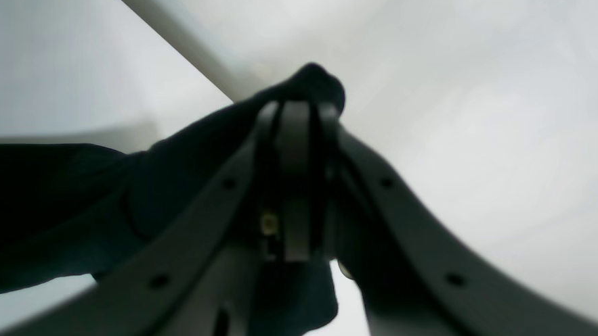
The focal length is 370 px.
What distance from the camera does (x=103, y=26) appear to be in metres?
0.551

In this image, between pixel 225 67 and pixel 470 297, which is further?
pixel 225 67

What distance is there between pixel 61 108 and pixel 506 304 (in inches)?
23.25

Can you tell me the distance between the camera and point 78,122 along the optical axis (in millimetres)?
519

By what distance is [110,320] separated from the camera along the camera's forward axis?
5.3 centimetres

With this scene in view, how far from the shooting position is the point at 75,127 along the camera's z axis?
51.7cm

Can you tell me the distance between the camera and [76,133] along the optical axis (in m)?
0.517

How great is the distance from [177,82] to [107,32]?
121 millimetres

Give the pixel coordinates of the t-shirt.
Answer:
(9,209)

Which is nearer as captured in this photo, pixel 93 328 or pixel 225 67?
pixel 93 328

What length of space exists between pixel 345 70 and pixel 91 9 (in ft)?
1.280

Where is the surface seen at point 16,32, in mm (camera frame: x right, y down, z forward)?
(-385, -186, 502)

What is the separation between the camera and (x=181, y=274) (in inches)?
2.45

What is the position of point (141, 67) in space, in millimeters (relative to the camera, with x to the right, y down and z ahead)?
(-240, -155, 565)

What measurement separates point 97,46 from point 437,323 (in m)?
0.616

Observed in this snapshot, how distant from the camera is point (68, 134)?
513mm

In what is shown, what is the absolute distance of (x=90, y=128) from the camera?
1.720 feet
